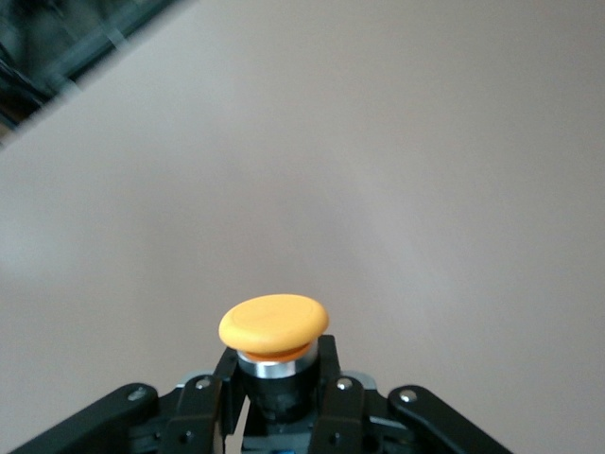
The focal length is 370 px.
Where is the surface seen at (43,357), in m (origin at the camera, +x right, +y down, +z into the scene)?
(-0.312, 0.150, 0.431)

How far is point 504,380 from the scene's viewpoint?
25.7cm

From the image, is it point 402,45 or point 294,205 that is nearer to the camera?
point 294,205

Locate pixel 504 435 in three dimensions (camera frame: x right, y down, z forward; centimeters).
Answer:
(13.5, 13.9, 24.6)

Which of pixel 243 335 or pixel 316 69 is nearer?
pixel 243 335

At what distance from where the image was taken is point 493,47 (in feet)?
1.19

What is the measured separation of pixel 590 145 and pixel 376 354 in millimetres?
243

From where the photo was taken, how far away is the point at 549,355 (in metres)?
0.25

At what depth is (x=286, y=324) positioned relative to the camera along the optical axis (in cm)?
11.9

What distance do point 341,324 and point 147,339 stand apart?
0.21 meters

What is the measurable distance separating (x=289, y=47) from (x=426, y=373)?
41.6 centimetres

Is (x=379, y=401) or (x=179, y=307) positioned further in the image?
(x=179, y=307)

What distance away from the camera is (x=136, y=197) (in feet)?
1.56

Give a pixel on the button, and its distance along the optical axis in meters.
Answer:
(274, 323), 0.121 meters

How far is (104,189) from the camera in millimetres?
507

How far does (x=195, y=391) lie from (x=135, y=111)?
543mm

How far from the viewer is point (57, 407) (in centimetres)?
39.5

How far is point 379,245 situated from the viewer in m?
0.33
